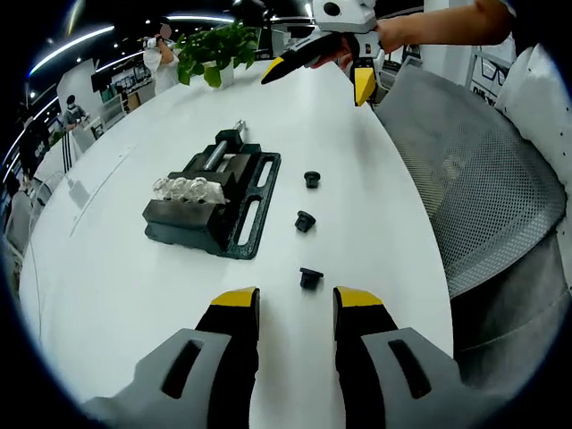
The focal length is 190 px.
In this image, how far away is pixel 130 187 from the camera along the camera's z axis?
0.23 metres

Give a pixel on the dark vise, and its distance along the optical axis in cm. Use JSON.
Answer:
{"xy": [192, 220], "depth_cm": 13.2}

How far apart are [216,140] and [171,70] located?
135.9 centimetres

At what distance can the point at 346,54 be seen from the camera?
0.23m

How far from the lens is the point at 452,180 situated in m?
0.18

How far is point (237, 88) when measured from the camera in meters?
0.57

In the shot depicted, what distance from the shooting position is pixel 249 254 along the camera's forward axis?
154 millimetres

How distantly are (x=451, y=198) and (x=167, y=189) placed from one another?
321mm

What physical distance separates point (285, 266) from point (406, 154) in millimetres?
274

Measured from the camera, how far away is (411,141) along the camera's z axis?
0.27 metres

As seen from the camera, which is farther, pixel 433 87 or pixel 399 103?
pixel 399 103

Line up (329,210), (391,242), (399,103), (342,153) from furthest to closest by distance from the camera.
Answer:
1. (399,103)
2. (342,153)
3. (329,210)
4. (391,242)

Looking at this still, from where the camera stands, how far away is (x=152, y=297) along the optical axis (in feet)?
0.41

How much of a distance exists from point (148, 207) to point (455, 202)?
34.1 centimetres

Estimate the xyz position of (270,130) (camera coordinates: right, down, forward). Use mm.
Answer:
(-39, -136, 311)

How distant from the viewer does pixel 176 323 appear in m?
0.11

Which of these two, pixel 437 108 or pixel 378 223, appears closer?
pixel 378 223

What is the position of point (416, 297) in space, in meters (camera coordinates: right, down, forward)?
(0.107, 0.077, 0.125)
